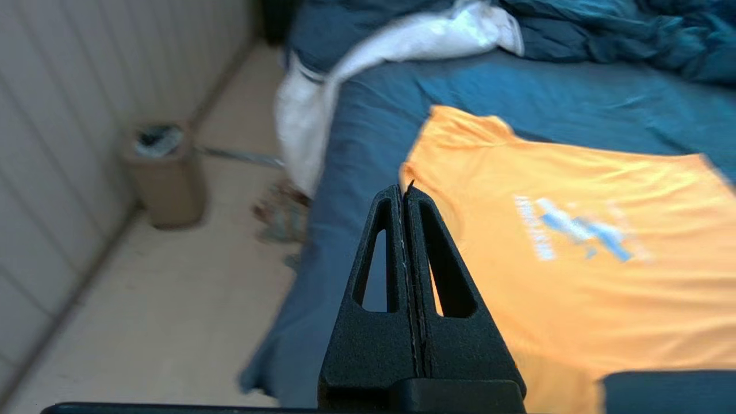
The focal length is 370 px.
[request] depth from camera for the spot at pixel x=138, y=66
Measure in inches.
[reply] Approximately 45.2 in.
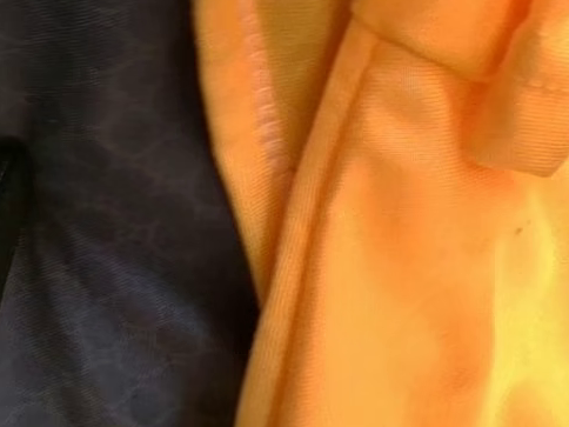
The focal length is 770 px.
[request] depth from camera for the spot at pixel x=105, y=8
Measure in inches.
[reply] Approximately 3.7 in.
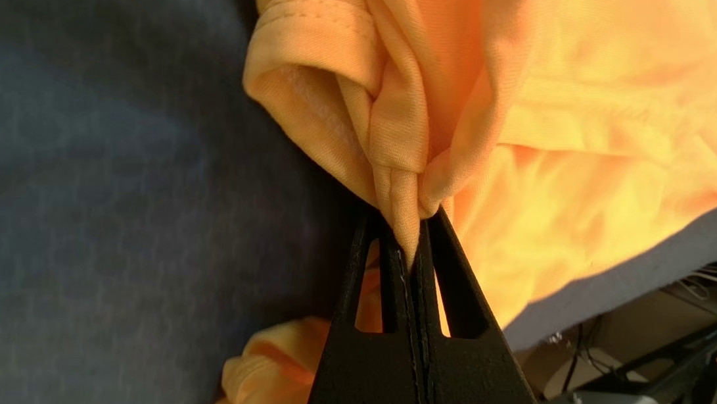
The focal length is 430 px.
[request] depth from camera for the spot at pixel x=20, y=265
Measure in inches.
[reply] Approximately 3.5 in.
